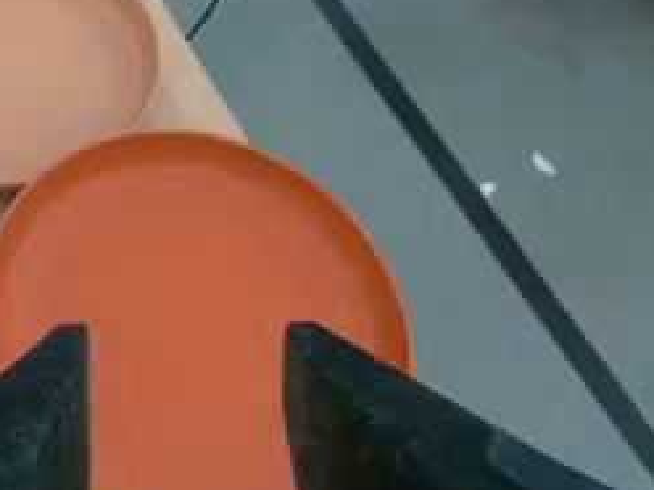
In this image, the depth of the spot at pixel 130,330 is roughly 41 centimetres.
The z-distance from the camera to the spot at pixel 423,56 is 210 centimetres.
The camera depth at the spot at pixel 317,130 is 187 centimetres.
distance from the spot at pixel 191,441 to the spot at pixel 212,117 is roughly 20 centimetres
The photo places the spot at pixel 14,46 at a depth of 48 centimetres.
